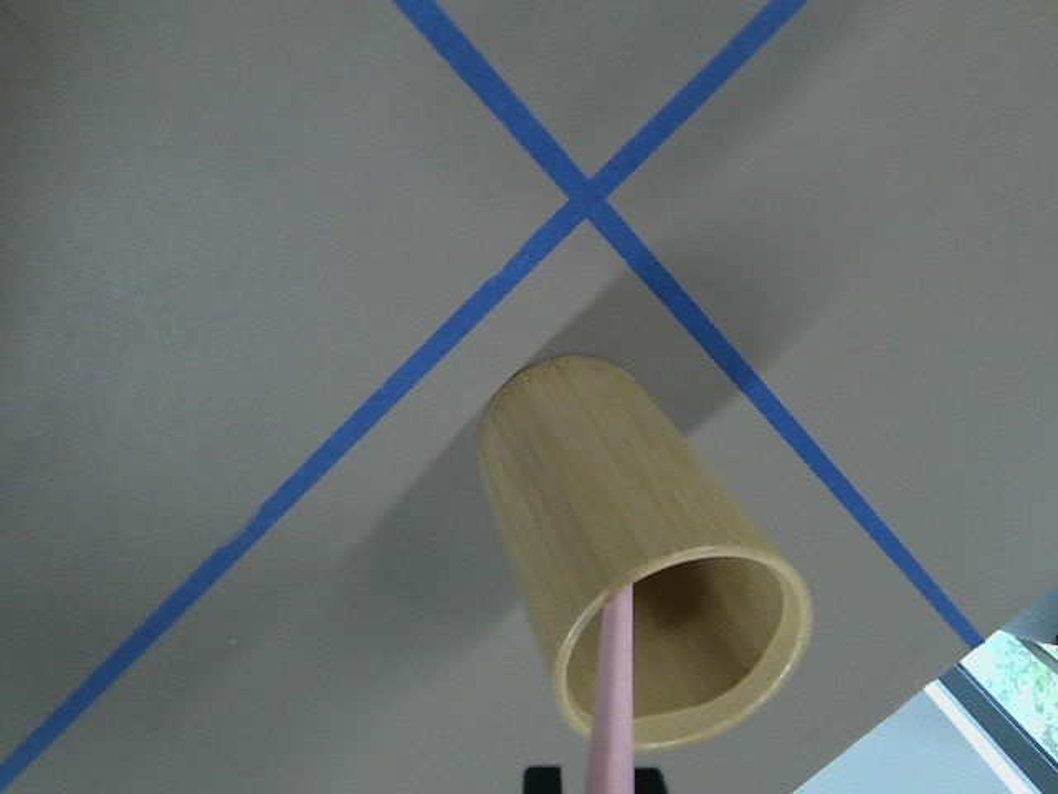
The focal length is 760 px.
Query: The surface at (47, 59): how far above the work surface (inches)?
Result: approx. 0 in
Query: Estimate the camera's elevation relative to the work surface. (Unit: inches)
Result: approx. 11 in
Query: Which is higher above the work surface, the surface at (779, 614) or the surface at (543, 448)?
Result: the surface at (779, 614)
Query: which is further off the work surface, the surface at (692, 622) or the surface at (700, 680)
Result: the surface at (700, 680)
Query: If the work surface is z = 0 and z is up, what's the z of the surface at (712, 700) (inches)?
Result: approx. 5 in
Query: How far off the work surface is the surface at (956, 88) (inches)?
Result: approx. 0 in
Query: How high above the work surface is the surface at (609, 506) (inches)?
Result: approx. 4 in
